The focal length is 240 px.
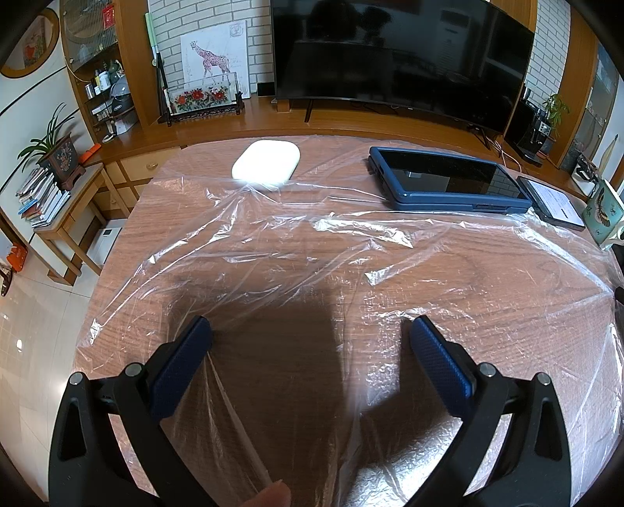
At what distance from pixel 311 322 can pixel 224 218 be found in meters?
0.089

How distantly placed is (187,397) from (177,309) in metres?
0.048

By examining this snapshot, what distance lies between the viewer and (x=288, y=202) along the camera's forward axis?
0.159 metres

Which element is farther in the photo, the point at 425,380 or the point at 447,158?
the point at 447,158

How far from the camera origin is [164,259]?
133 millimetres

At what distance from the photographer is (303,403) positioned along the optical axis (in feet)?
0.302

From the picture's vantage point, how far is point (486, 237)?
5.78 inches

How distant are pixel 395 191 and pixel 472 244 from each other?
6.9 centimetres

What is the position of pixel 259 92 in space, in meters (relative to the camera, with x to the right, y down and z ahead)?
(-0.289, -0.941, 1.133)

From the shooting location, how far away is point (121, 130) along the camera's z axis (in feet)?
3.389

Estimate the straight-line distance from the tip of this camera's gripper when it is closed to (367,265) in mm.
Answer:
44

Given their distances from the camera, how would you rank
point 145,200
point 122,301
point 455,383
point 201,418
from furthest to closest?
point 145,200 > point 122,301 > point 201,418 > point 455,383

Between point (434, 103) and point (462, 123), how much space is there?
33.2cm

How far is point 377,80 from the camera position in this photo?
805 mm

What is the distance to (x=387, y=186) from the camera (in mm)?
159

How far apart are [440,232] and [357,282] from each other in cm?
7.4

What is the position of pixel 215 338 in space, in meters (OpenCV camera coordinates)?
(-0.048, 0.042, 0.108)

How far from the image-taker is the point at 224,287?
124 millimetres

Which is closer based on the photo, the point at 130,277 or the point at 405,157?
the point at 130,277

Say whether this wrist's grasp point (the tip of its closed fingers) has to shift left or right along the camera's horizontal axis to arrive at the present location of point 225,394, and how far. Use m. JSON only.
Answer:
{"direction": "left", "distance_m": 0.039}

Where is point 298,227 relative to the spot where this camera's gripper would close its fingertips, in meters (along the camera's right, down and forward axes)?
(-0.007, -0.051, 0.016)

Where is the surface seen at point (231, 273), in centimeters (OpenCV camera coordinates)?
(-4.4, 1.1, 12.9)

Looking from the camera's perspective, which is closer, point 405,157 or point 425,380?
point 425,380

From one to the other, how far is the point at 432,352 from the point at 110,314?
0.179 meters

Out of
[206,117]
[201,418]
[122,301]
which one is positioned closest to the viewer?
[201,418]

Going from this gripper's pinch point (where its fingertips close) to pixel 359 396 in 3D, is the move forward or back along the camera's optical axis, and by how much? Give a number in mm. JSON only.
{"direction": "back", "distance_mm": 37}

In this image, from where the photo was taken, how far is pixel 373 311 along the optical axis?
0.117 meters
